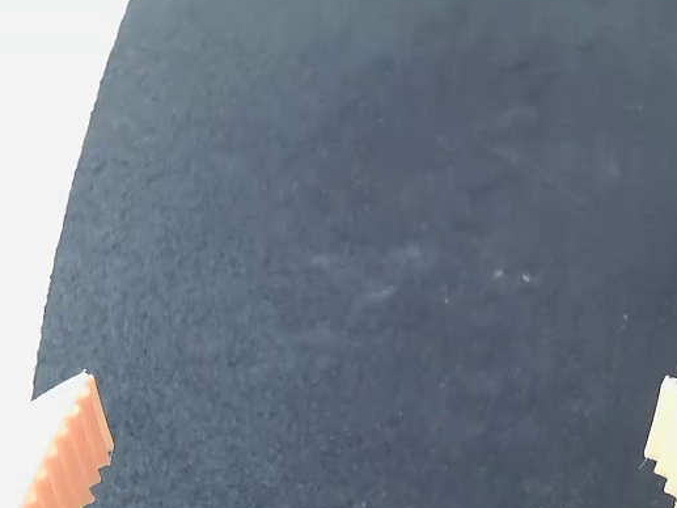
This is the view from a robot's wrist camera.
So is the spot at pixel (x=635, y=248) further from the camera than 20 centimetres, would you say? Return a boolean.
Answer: True
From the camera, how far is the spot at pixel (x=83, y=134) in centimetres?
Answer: Roughly 53.7 centimetres from the viewpoint.
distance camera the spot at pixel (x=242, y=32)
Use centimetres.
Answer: Roughly 57.8 centimetres.
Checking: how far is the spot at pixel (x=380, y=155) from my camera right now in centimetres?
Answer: Looks like 47.7 centimetres.
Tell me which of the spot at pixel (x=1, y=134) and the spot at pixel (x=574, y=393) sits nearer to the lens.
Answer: The spot at pixel (x=574, y=393) is closer to the camera.
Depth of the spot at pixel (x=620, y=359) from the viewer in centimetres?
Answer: Close to 37.3 centimetres.
